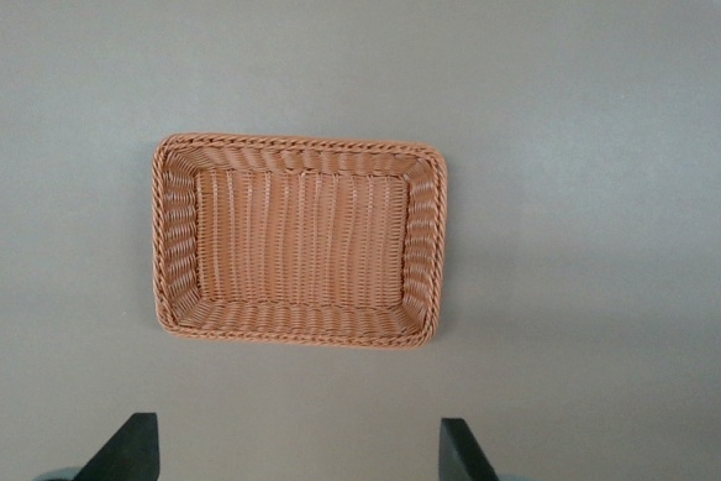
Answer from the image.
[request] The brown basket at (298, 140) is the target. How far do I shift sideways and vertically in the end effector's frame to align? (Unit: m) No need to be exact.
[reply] Move the gripper 0.03 m to the left and 0.17 m up.
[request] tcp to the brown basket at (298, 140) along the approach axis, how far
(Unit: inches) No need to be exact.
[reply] 16 in or so.
